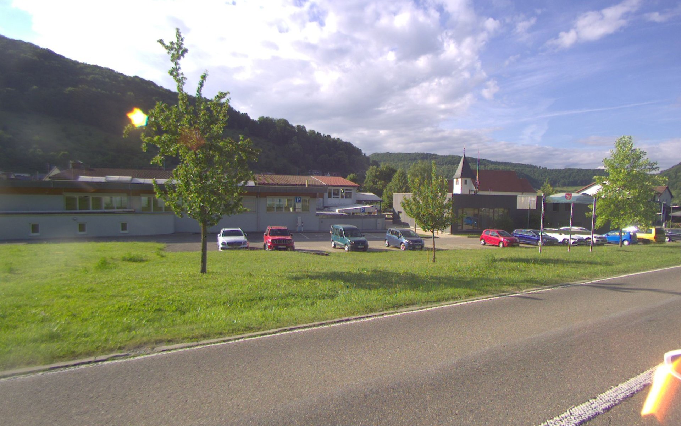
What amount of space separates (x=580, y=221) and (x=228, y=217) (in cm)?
5113

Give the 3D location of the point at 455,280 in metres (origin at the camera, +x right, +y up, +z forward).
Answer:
(2.88, -1.61, 8.95)

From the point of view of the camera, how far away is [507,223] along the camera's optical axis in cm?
4535

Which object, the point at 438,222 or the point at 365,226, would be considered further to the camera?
the point at 365,226

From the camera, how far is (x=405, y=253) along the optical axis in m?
22.5

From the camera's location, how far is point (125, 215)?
31.9 metres

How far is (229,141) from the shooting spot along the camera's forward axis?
11.9 meters

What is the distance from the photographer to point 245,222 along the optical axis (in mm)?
37552

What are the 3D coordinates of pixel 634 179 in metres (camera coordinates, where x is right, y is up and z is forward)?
(21.69, 2.58, 26.05)

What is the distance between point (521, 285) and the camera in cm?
782

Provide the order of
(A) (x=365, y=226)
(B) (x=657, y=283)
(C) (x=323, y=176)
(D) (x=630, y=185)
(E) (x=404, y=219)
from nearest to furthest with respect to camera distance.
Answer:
(B) (x=657, y=283) < (D) (x=630, y=185) < (A) (x=365, y=226) < (E) (x=404, y=219) < (C) (x=323, y=176)

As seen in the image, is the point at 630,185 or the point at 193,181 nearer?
the point at 193,181

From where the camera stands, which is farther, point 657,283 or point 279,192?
point 279,192

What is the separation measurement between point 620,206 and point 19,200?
48.5 metres

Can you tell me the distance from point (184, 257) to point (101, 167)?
1903 inches

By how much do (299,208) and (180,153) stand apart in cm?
2735

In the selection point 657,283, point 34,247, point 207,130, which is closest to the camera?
point 657,283

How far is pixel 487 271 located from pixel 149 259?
13141mm

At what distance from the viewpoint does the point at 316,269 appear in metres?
11.3

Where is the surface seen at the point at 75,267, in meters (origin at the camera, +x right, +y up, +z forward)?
(-9.50, -1.77, 12.37)

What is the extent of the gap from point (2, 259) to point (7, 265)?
153 inches

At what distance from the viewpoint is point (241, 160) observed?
11.7 meters

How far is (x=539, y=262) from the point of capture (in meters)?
13.4
